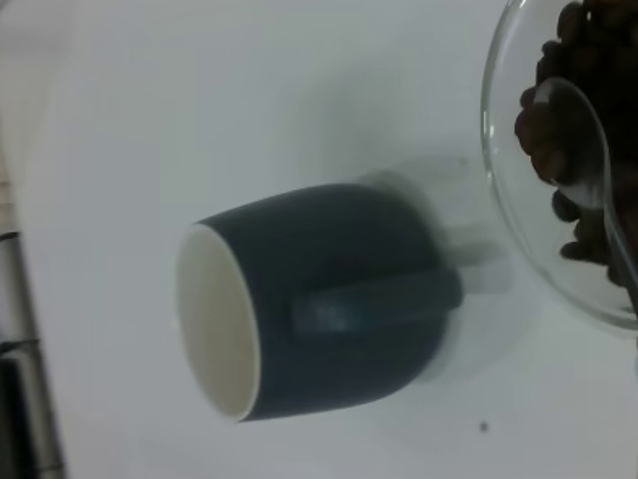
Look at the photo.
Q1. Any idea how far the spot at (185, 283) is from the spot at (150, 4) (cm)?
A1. 25.9 cm

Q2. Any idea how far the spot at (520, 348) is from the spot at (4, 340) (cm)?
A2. 119.5 cm

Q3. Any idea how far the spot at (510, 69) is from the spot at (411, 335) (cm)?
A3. 15.9 cm

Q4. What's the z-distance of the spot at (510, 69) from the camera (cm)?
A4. 24.1 cm

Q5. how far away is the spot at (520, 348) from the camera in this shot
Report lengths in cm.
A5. 36.4 cm

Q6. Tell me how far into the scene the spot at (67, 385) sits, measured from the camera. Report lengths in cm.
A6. 91.5 cm

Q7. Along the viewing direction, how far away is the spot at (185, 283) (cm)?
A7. 40.6 cm

